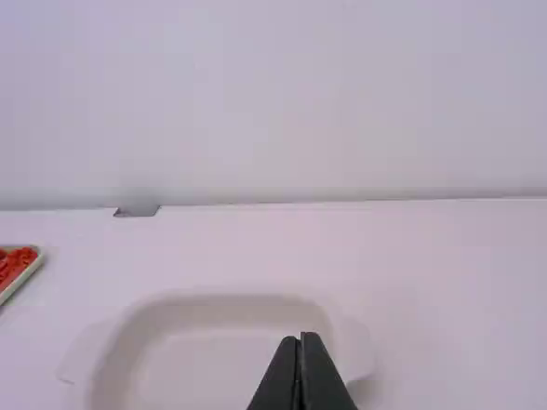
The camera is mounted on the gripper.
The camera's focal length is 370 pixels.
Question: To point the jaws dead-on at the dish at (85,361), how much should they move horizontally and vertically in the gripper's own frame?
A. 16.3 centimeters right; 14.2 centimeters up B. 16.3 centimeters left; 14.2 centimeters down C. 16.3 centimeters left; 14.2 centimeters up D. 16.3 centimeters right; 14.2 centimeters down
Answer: B. 16.3 centimeters left; 14.2 centimeters down

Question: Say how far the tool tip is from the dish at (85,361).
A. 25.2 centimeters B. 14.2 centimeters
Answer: A. 25.2 centimeters

